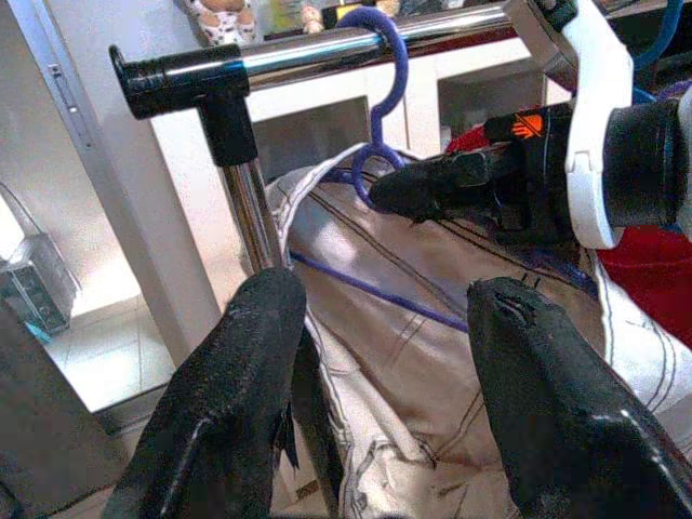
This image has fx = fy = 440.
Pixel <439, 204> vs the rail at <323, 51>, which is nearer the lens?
rail at <323, 51>
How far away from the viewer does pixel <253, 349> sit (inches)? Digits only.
2.7
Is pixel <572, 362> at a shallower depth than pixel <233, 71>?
Yes.
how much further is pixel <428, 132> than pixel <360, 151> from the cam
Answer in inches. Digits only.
18.7
